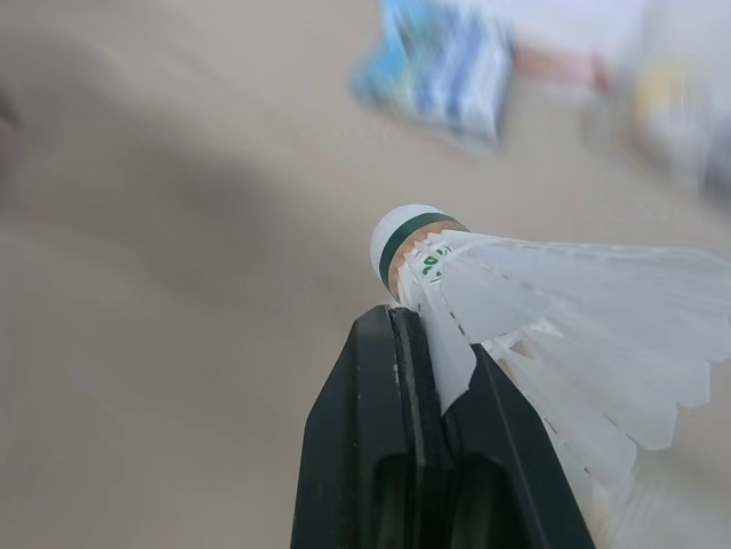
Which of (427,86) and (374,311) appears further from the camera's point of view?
(427,86)

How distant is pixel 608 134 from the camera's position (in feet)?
1.385

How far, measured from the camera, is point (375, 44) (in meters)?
0.428

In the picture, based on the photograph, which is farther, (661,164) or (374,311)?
(661,164)

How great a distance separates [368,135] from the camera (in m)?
0.338

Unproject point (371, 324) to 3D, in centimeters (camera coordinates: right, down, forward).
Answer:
(0.1, 0.8, 7.7)

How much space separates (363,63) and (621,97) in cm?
24.3

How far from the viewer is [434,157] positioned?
1.115ft

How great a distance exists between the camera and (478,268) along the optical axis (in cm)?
10.1

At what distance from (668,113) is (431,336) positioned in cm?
44.1

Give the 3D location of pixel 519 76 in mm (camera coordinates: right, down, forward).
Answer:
(155, -201, 447)

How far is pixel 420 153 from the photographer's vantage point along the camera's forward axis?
338mm

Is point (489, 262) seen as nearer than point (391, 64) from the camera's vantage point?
Yes

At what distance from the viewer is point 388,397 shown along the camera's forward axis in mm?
63

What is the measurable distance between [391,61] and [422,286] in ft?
1.208

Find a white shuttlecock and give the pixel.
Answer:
[549,326]

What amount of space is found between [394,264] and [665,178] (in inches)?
15.65

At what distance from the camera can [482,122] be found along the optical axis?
368 mm
